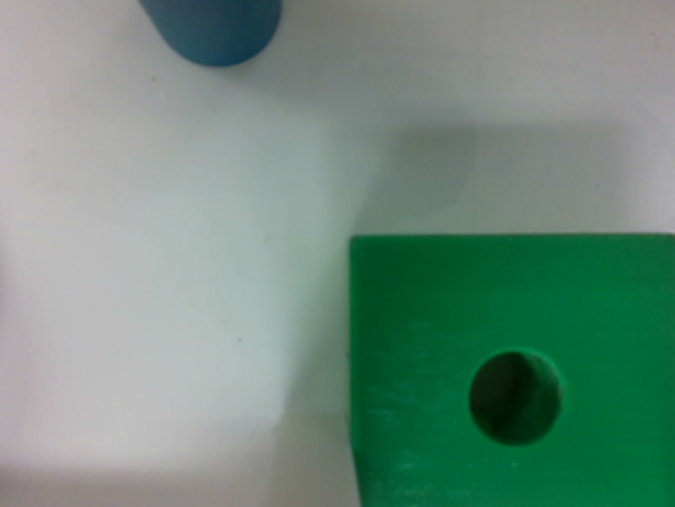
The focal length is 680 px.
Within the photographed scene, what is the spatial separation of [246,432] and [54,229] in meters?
0.063

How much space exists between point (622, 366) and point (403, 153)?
66 millimetres

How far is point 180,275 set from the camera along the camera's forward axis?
0.155 metres

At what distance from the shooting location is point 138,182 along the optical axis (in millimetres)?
154

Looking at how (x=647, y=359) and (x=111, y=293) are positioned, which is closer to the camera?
(x=647, y=359)

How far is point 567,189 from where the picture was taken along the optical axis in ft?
0.523

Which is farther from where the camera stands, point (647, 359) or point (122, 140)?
point (122, 140)

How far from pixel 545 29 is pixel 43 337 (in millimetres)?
135

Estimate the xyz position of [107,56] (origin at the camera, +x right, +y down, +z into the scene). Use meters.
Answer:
(-0.052, -0.044, 0.154)

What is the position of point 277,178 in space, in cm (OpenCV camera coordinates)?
(-1.4, -1.7, 15.6)

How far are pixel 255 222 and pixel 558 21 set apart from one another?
8.4 centimetres

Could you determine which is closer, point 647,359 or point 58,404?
point 647,359

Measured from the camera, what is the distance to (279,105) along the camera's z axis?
0.512 feet

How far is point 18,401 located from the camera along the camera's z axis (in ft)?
0.503

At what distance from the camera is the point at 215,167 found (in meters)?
0.155

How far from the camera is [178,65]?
0.155m

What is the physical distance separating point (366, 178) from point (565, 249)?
53 mm

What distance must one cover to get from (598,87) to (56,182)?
126mm

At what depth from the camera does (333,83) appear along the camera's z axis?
157 mm

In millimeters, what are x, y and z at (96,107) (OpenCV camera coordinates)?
(-54, -33, 154)

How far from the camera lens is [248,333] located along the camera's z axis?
0.156 metres
